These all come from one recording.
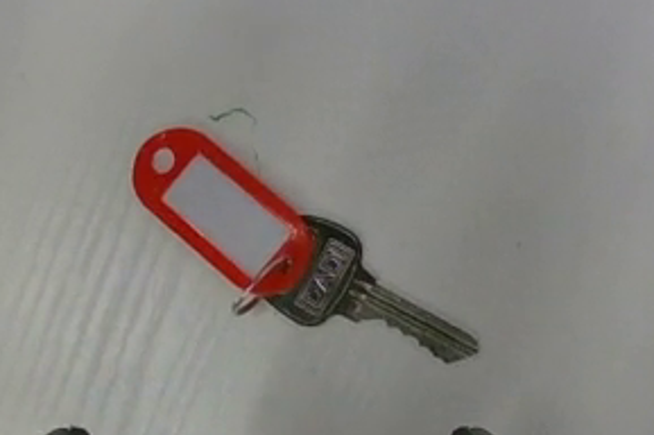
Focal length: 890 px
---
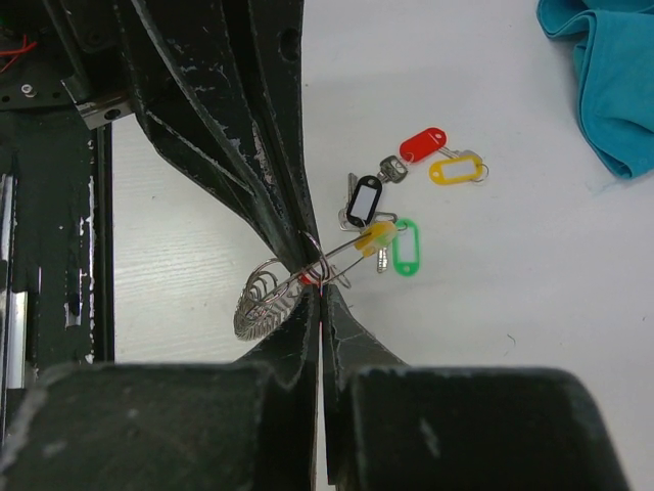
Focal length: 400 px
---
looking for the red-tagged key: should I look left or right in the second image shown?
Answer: Right
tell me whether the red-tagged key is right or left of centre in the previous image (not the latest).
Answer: Left
